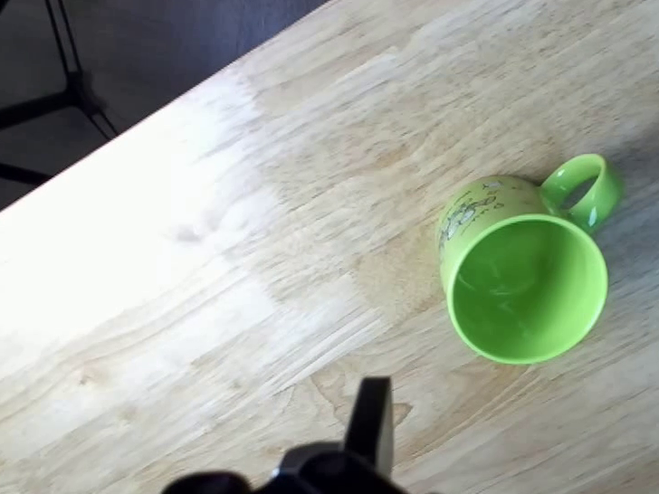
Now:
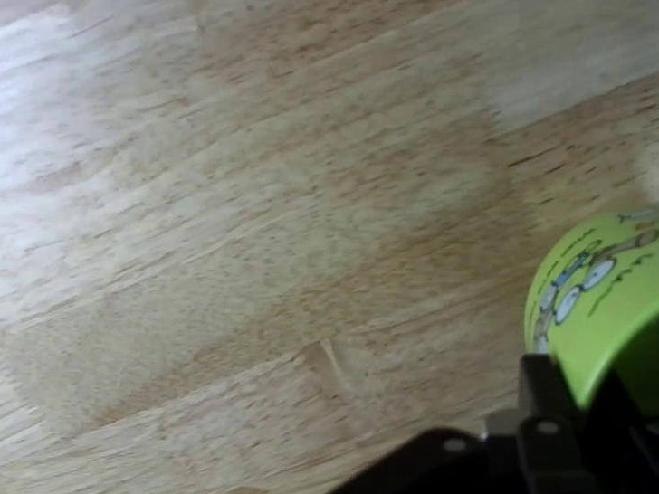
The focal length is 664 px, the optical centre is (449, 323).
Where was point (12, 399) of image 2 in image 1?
[363, 304]
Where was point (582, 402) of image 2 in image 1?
on the gripper
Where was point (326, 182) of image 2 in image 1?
[557, 133]
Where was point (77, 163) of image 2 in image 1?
[403, 145]
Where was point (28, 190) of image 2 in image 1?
[373, 167]
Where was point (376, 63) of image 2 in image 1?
[587, 52]
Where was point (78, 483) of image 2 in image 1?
[403, 353]
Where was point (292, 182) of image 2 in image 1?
[536, 137]
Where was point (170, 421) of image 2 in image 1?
hidden
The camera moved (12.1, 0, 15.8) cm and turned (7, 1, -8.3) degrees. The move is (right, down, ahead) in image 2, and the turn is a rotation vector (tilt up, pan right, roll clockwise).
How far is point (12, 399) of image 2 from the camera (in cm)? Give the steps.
Match in image 1: (363, 304)
Lens distortion: small
Without the rotation = (363, 304) rotated by (-7, -1, 8.3) degrees = (349, 372)
Shift in x = 349 - 12 = 337 px
Pixels from centre = 349 - 449 = -100 px
Depth = (focal length * move right - pixels from centre * move ahead) / shift = (664 * 12.1 - (-100) * 15.8) / 337 = (8034.4 - (-1580)) / 337 = 9614.4 / 337 = 28.5 cm
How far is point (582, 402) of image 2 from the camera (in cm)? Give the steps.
Match in image 1: it moves with the camera, so can't triangulate
Estimated depth: about 14.5 cm
